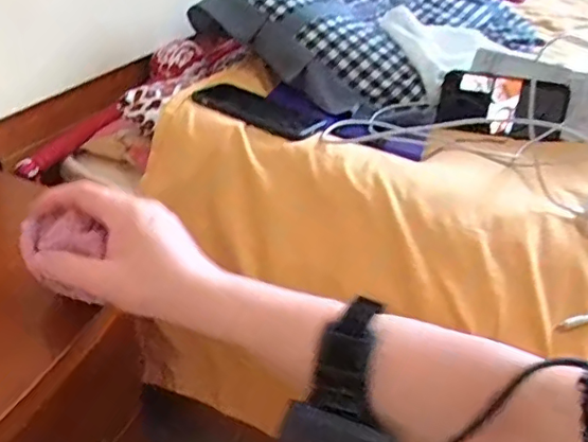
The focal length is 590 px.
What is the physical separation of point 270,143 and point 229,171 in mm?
55

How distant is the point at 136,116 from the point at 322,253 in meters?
0.258

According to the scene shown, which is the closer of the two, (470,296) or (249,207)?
(470,296)

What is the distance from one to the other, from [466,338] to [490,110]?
46.1 cm

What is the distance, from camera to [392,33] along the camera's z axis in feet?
2.544

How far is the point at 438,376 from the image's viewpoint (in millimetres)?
368

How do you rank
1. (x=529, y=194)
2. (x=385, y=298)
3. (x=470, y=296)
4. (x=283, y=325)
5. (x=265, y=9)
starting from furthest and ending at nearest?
1. (x=265, y=9)
2. (x=529, y=194)
3. (x=385, y=298)
4. (x=470, y=296)
5. (x=283, y=325)

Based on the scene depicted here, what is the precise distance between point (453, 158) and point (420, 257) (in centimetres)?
16.0

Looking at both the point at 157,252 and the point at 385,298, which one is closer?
the point at 157,252

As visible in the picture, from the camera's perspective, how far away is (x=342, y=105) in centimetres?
74.7

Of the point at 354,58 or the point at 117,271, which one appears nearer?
the point at 117,271

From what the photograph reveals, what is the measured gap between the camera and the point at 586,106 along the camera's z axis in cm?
75.4

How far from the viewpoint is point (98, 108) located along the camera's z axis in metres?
0.778

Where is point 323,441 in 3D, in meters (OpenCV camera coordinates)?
(0.017, 0.131, 0.359)

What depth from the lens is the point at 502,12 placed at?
3.307 ft

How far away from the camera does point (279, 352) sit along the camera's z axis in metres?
0.388

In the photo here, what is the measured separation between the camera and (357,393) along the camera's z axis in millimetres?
366

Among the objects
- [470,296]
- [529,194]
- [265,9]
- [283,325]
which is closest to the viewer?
[283,325]

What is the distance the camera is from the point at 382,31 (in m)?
0.764

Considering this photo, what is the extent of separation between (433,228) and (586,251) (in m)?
0.139

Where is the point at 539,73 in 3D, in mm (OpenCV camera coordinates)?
(295, -177, 717)

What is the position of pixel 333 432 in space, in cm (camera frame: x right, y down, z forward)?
(2.3, 12.7, 36.0)

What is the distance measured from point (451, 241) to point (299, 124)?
0.263m
